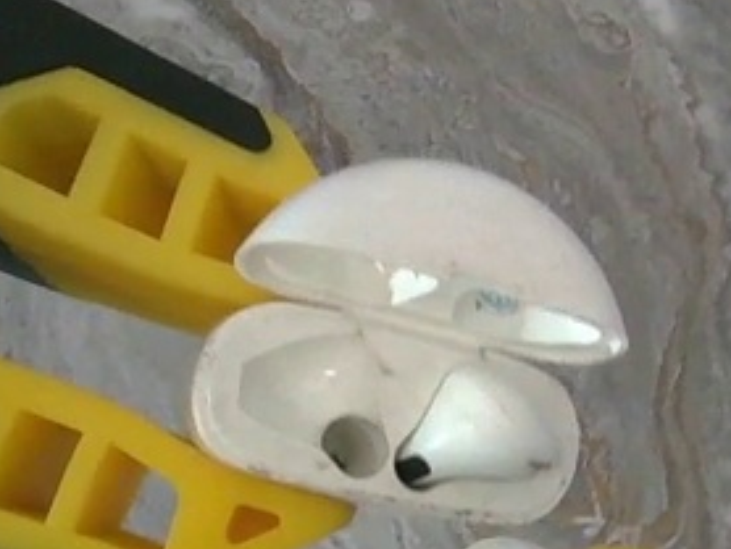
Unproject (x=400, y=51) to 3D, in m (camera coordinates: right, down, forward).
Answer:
(0.014, -0.084, 0.382)

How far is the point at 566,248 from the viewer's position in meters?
0.119

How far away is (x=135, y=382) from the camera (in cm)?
33.6

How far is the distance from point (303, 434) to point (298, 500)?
0.011m

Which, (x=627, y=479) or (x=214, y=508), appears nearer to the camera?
(x=214, y=508)

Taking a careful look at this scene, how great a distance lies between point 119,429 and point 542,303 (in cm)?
5.1

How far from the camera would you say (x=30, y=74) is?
0.407 feet

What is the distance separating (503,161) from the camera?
0.359m

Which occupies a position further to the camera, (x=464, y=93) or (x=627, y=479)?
(x=464, y=93)

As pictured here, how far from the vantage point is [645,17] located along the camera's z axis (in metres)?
0.382

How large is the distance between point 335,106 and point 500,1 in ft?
0.256

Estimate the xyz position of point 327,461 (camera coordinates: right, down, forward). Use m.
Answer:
(-0.004, 0.021, 0.122)

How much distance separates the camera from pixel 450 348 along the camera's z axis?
126 mm

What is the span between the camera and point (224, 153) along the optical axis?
0.432 ft

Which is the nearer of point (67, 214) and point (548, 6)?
point (67, 214)

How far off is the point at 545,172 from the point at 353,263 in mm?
251

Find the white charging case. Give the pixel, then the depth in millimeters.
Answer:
[385,411], 124 millimeters

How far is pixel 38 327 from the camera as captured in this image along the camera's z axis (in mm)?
346
